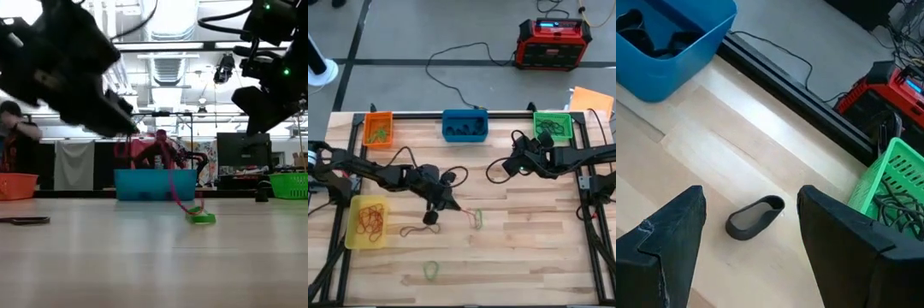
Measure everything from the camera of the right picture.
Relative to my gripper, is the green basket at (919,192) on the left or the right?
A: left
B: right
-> B
